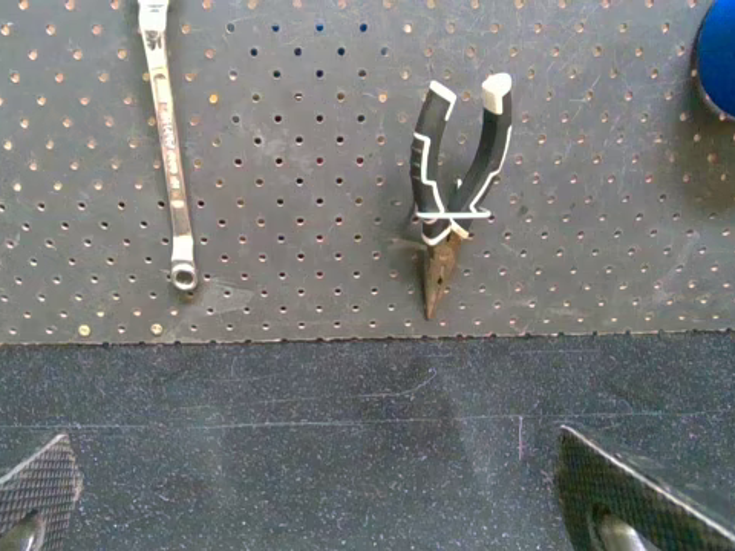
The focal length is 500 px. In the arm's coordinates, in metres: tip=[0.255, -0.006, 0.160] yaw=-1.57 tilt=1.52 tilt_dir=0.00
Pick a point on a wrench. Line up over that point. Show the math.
Wrench: at (175, 153)
Where the gripper would land: below the image
Offset right in the image: about -0.093 m
Offset up in the image: about 0.231 m
Image right, in the arm's axes = (cos(yaw), sin(yaw)) = (cos(-1.57), sin(-1.57)) = (0.001, -1.000)
Image up, in the arm's axes = (-sin(yaw), cos(yaw)) = (1.000, 0.001)
Move = offset right * image right + offset up * image up = -0.093 * (0.001, -1.000) + 0.231 * (1.000, 0.001) = (0.231, 0.093) m
Target = tip + move = (0.255, -0.006) + (0.231, 0.093) = (0.486, 0.087) m
Distance to move = sqrt(0.231^2 + 0.093^2) = 0.249 m
Lined up before the move (within 0.02 m)? 0.249 >= 0.02, so no
